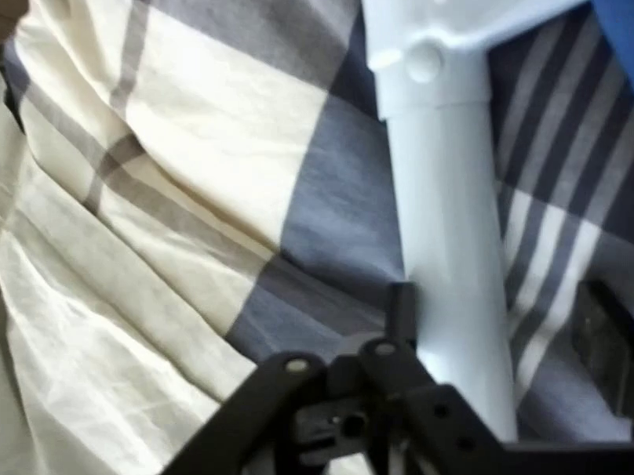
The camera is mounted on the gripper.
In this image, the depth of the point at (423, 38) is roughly 5.8 inches.
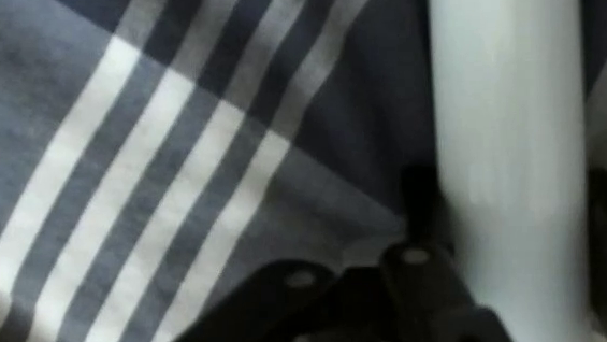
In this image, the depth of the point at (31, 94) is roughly 5.9 inches.
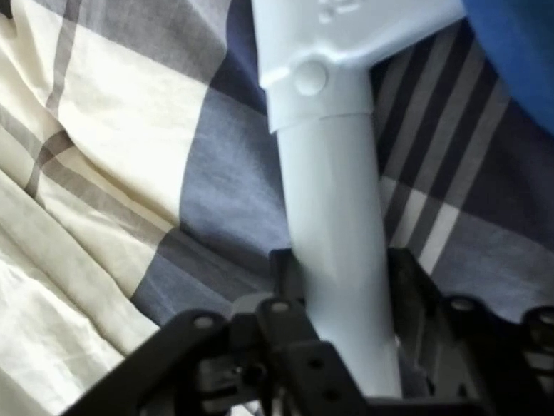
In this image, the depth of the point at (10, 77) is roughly 9.9 inches.
